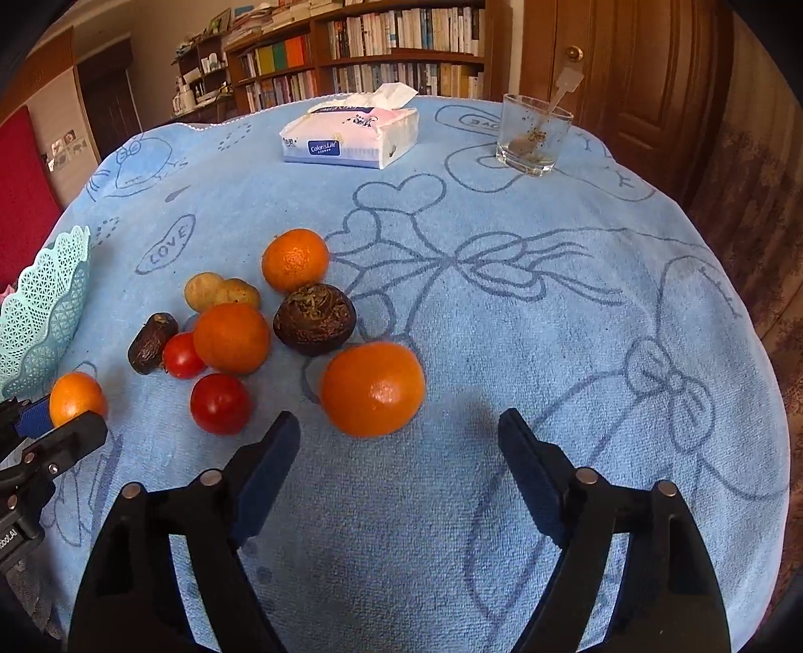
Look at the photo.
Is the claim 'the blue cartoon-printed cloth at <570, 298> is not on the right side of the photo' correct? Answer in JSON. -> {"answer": "no"}
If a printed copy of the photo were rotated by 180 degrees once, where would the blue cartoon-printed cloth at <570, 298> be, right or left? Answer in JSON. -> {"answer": "left"}
